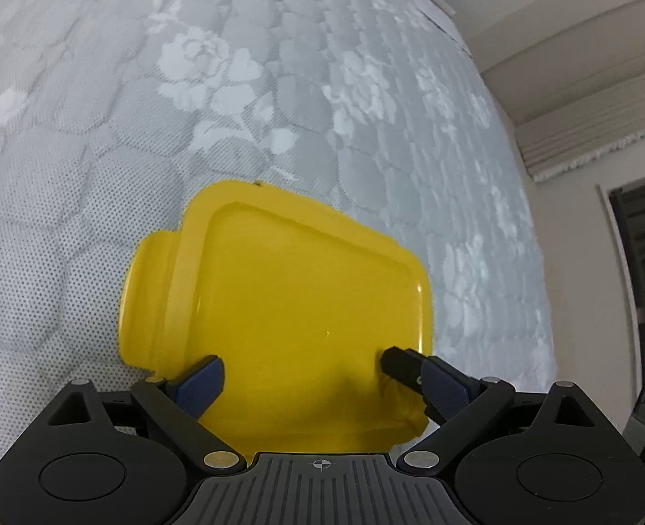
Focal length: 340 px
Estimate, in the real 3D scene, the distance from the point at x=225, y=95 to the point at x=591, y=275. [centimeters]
Approximately 168.5 cm.
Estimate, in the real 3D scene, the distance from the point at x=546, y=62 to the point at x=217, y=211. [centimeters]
Approximately 173.5 cm.
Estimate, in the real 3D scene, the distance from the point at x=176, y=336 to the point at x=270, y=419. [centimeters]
Approximately 6.6 cm.
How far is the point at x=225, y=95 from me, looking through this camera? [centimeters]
The point at x=225, y=95 sits about 27.0 cm away.
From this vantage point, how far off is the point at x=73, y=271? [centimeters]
16.5 cm.
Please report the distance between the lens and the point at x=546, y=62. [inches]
It's roughly 44.5 in from the lens.
